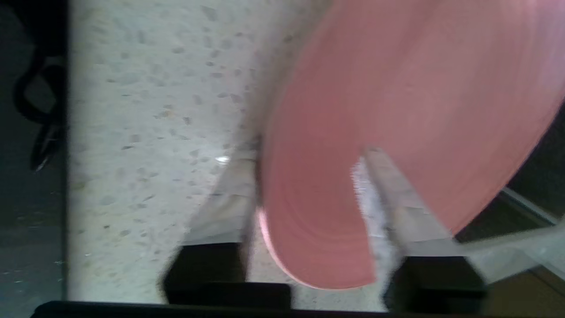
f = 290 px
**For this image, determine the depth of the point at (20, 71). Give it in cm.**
About 8.0 cm.

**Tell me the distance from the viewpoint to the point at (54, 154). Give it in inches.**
About 3.7 in.

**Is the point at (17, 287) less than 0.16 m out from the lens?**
Yep.

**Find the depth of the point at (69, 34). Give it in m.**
About 0.082 m.

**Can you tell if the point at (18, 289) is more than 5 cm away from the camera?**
Yep.

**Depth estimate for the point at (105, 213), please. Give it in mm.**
About 117 mm.

